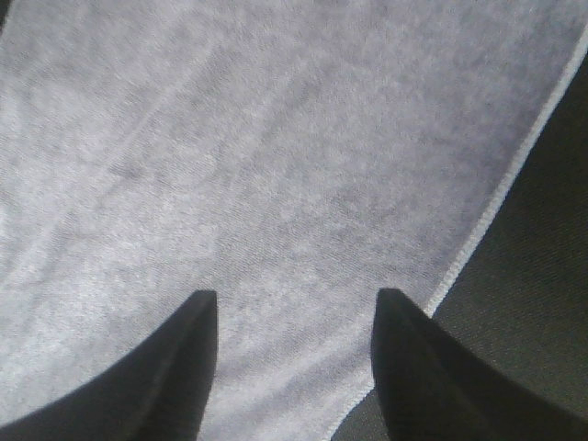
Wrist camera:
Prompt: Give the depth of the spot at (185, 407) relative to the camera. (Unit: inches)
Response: Close to 3.5 in.

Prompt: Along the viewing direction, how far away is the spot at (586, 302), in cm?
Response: That's 25.8 cm.

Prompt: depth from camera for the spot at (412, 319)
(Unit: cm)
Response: Depth: 9.9 cm.

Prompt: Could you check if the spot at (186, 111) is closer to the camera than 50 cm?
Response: yes

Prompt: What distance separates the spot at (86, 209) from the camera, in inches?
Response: 11.5 in.

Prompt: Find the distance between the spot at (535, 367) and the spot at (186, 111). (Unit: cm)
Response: Looks like 25.1 cm.

